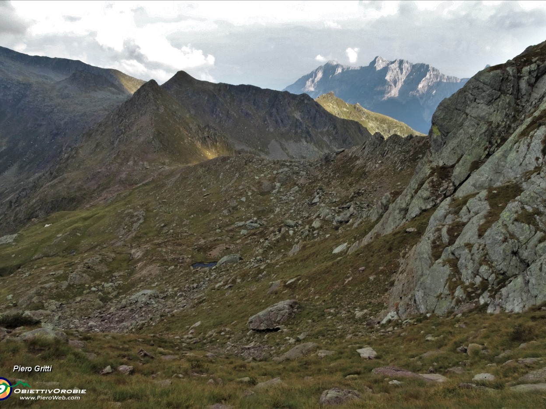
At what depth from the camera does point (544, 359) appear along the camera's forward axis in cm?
1200

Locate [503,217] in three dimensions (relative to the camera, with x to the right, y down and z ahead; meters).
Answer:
(17.25, 0.95, 21.53)

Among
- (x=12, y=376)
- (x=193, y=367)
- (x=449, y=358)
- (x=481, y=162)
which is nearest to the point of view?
(x=12, y=376)

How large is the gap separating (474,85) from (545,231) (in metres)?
29.5

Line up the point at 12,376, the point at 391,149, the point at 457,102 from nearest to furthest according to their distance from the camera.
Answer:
the point at 12,376, the point at 457,102, the point at 391,149

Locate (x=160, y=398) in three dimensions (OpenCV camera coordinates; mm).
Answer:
(-4233, 7353, 11457)

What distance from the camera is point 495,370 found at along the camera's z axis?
1246 cm

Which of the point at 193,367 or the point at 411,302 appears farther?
the point at 411,302

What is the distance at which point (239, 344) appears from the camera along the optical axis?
28315 millimetres

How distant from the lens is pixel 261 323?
97.8 ft

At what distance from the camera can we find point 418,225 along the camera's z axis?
110ft

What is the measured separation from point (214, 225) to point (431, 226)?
5909 cm

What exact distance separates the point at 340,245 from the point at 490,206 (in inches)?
854

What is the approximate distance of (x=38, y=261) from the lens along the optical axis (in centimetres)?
7973

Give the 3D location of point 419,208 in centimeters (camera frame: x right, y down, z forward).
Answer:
(1823, 49, 3616)

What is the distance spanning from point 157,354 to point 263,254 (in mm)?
35102

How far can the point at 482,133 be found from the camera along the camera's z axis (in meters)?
36.0

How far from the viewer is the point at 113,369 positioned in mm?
15812

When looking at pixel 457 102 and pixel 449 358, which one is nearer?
pixel 449 358

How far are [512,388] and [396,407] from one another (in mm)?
4114

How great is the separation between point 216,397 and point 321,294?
847 inches

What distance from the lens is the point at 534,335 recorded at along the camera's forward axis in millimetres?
14153

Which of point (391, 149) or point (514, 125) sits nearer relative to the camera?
point (514, 125)
